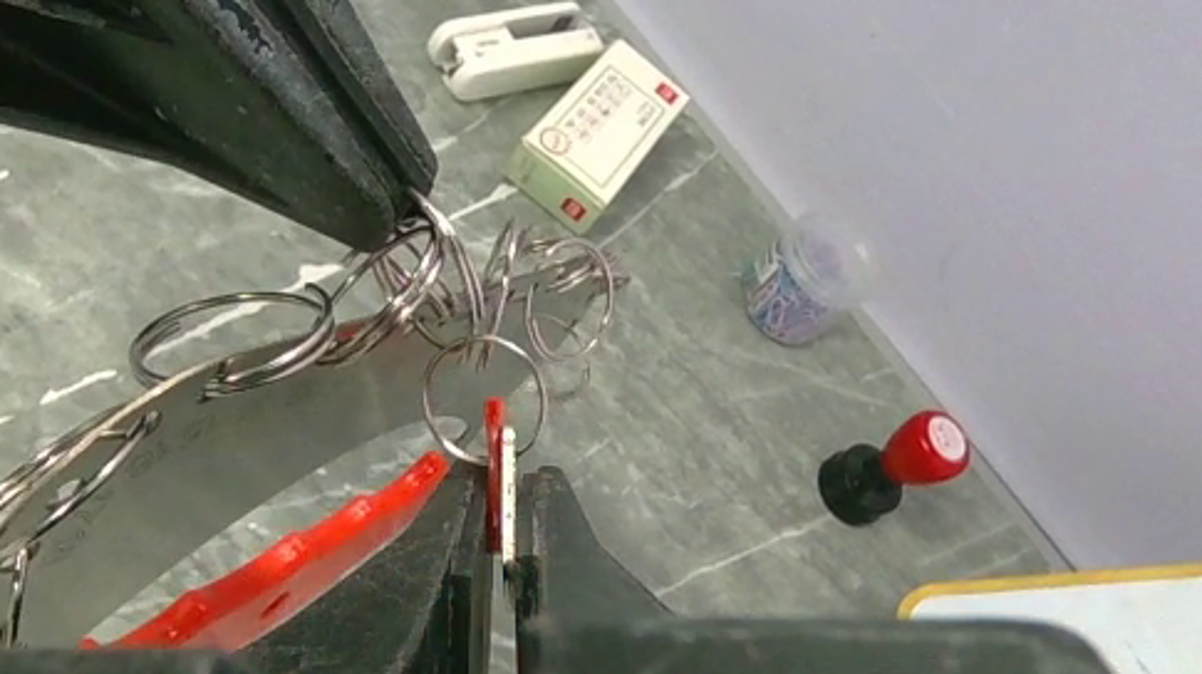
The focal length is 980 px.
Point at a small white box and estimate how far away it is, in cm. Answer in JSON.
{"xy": [578, 154], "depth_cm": 51.1}
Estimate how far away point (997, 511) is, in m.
0.578
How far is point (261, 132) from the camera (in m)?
0.112
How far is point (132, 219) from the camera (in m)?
0.425
